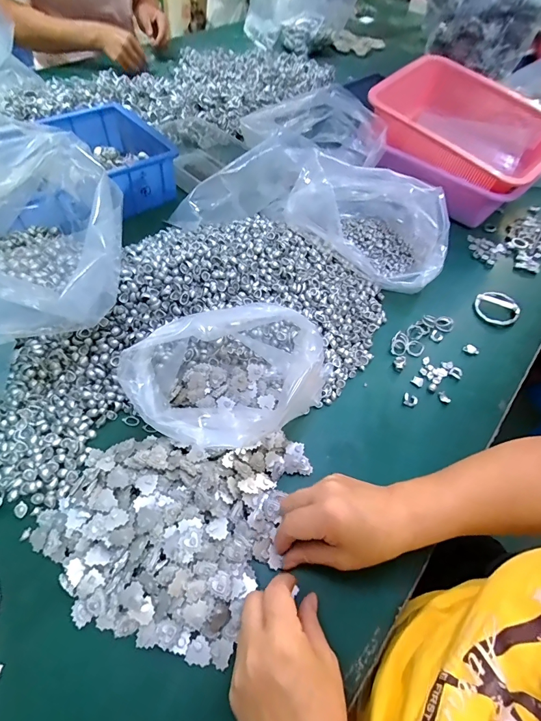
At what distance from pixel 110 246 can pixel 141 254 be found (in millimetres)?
37

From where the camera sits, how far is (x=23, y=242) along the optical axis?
44.9 cm

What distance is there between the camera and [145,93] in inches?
31.18

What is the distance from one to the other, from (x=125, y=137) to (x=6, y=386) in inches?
20.86

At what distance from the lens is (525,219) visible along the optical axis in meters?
0.622

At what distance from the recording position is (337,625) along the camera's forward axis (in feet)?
1.010

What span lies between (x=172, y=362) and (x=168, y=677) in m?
0.274

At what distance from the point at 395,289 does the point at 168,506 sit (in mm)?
406

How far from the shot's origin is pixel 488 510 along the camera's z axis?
30.6 cm

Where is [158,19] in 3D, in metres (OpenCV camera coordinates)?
(-0.286, -0.876, 0.943)

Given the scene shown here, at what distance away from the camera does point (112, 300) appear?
419mm

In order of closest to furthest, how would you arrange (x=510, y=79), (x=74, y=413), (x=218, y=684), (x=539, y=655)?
(x=539, y=655), (x=218, y=684), (x=74, y=413), (x=510, y=79)

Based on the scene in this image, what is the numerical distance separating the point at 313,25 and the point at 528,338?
3.482 feet

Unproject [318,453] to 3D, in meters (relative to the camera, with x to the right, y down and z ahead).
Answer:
(0.051, 0.099, 0.390)

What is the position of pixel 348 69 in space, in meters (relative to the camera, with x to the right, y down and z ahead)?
(0.203, -0.755, 0.953)

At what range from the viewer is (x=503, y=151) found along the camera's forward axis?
607mm

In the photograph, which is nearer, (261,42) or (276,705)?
(276,705)

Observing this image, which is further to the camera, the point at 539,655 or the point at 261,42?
the point at 261,42

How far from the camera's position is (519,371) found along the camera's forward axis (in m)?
0.466

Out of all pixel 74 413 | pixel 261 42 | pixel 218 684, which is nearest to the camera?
pixel 218 684

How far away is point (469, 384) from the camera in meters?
0.456

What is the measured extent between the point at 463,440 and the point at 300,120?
2.004ft

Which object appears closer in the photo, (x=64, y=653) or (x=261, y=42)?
(x=64, y=653)
